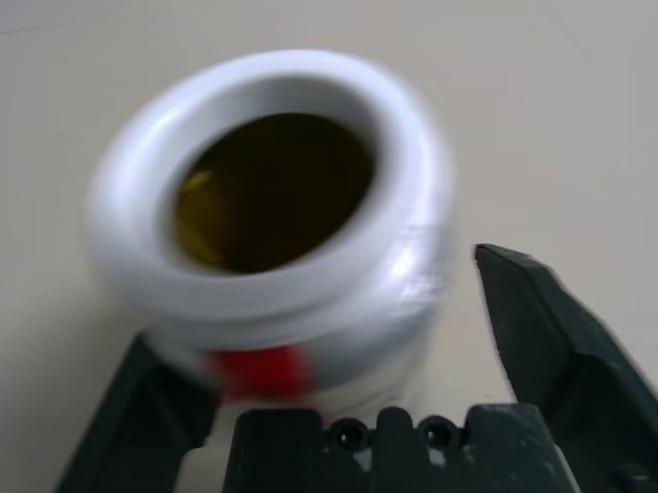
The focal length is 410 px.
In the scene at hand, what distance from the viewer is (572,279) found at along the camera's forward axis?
6.48 inches

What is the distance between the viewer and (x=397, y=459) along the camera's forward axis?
2.24 inches

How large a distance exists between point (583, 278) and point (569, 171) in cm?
6.2

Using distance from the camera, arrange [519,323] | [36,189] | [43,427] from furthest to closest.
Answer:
[36,189], [43,427], [519,323]

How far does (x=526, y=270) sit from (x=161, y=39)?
0.295m

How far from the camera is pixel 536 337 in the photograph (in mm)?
81

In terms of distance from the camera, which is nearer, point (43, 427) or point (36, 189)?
point (43, 427)

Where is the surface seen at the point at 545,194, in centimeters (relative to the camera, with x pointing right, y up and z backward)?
(10.1, 2.5, -19.0)

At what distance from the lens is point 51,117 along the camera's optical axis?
24.0cm

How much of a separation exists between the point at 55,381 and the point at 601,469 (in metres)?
0.170

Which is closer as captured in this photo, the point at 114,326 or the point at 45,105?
the point at 114,326

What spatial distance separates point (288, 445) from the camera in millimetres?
59

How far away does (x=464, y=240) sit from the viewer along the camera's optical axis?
0.178m

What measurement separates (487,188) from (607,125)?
8.3cm

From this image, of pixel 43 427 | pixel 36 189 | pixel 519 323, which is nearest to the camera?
pixel 519 323

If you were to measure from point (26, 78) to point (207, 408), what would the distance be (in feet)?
0.945

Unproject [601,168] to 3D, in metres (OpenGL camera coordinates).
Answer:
(0.133, 0.039, -0.197)

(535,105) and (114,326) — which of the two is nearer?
(114,326)

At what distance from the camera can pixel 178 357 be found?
0.077m

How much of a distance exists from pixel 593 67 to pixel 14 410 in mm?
332

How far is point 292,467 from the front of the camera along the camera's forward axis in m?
0.057

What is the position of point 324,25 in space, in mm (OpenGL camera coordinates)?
(-4, 155, -279)

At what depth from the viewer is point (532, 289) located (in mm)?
85
